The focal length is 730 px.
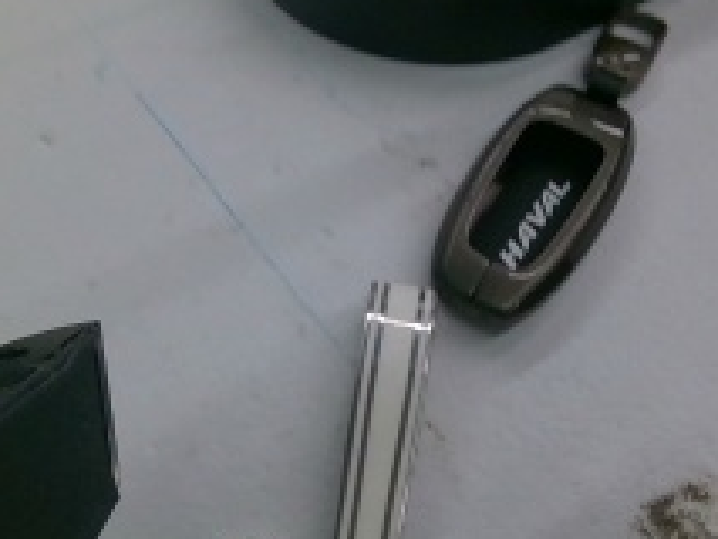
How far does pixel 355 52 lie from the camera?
0.262 meters

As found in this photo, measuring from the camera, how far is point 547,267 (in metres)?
0.191

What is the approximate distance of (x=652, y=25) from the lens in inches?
10.43

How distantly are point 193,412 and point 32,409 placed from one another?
11.3cm

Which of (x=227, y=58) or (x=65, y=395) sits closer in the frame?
(x=65, y=395)

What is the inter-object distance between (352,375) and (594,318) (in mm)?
70

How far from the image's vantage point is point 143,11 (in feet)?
0.893

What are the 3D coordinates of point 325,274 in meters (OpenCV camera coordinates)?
(-0.009, 0.002, 0.209)

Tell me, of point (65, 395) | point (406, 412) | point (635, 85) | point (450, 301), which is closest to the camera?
point (65, 395)

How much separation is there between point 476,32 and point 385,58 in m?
0.033

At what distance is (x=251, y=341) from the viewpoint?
196mm

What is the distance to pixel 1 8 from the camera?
0.272m

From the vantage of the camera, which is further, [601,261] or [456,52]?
[456,52]

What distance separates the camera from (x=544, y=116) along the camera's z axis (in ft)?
0.717

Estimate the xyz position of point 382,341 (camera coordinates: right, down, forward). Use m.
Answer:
(0.006, 0.018, 0.181)

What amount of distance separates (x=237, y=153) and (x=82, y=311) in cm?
6.9

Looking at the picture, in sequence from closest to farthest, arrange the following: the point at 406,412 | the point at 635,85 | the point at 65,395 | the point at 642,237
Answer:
1. the point at 65,395
2. the point at 406,412
3. the point at 642,237
4. the point at 635,85

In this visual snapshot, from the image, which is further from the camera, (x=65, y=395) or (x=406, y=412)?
(x=406, y=412)

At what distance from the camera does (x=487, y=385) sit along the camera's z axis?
19.0 centimetres

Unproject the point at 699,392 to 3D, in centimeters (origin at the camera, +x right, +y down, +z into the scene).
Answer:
(9.1, 3.3, 18.9)

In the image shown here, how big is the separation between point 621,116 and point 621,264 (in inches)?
1.82

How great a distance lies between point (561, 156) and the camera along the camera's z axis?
22.1cm

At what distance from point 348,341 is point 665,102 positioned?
0.143 m
